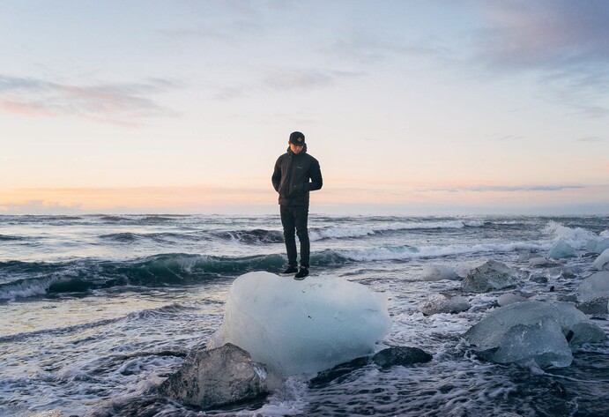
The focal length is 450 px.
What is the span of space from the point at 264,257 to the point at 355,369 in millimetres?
9947

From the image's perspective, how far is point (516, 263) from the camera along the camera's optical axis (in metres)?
13.7

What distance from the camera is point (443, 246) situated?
1961 centimetres

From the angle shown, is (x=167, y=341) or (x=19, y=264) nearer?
(x=167, y=341)

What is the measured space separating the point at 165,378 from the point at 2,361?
196 cm

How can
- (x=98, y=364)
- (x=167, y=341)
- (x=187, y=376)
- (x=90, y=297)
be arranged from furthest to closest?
(x=90, y=297) → (x=167, y=341) → (x=98, y=364) → (x=187, y=376)

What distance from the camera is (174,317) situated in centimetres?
650

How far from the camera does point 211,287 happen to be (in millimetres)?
9680

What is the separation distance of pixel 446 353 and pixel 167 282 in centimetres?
754

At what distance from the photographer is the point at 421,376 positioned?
3922mm

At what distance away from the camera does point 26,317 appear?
671cm

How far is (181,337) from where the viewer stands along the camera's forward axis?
5414 millimetres

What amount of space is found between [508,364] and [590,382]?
0.69 metres

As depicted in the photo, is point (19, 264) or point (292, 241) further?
point (19, 264)

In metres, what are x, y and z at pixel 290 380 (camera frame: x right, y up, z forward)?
(-0.12, -1.50, 3.95)

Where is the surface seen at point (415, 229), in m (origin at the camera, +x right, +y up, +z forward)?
(8.21, -1.56, 33.47)

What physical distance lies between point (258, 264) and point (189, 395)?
9967mm

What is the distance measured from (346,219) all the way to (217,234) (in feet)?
70.7

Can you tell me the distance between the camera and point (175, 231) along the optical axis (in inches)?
923

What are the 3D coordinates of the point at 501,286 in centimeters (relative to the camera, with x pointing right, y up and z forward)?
(373, -148, 855)

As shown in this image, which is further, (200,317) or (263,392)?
(200,317)

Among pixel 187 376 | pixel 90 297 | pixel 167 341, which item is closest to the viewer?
pixel 187 376

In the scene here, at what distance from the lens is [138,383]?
3889mm
